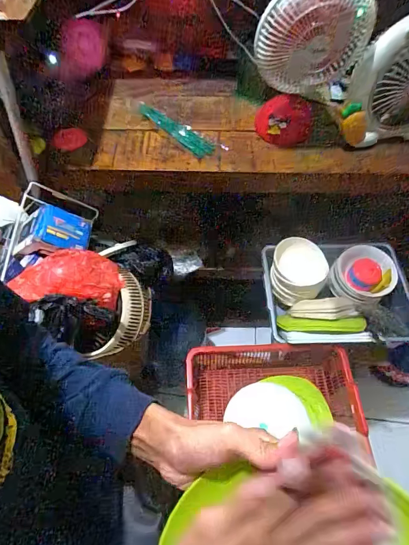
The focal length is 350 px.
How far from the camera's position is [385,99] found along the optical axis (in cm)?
75.7

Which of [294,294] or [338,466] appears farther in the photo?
[294,294]

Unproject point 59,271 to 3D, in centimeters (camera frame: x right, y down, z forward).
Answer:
(-32.1, -0.3, 77.0)

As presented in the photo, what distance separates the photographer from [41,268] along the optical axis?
76.5 cm

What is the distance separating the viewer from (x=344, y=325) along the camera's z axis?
0.836 meters

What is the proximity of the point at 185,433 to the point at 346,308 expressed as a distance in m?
0.742

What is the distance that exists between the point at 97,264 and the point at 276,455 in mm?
638

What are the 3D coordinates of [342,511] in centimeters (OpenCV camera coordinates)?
(9.9, 17.3, 25.1)

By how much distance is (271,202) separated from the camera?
930 millimetres

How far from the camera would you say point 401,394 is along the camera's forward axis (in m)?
1.451

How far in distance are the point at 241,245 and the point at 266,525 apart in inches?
33.12

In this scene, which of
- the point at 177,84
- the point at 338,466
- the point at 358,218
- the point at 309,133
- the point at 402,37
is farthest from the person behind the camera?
the point at 358,218

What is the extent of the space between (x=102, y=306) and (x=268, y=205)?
50.4 cm

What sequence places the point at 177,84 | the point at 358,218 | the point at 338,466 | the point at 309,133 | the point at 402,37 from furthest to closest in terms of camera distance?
the point at 358,218
the point at 177,84
the point at 309,133
the point at 402,37
the point at 338,466

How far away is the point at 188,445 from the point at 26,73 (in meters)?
0.690

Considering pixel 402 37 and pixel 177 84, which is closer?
pixel 402 37

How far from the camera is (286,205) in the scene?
95.1 cm

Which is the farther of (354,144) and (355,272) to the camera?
(355,272)

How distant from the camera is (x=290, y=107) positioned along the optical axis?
0.801m

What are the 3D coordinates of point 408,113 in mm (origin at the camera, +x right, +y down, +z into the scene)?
(462, -361, 789)

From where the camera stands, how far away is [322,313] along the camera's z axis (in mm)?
860

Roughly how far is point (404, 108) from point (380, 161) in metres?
0.134

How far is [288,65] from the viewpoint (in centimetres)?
69.4
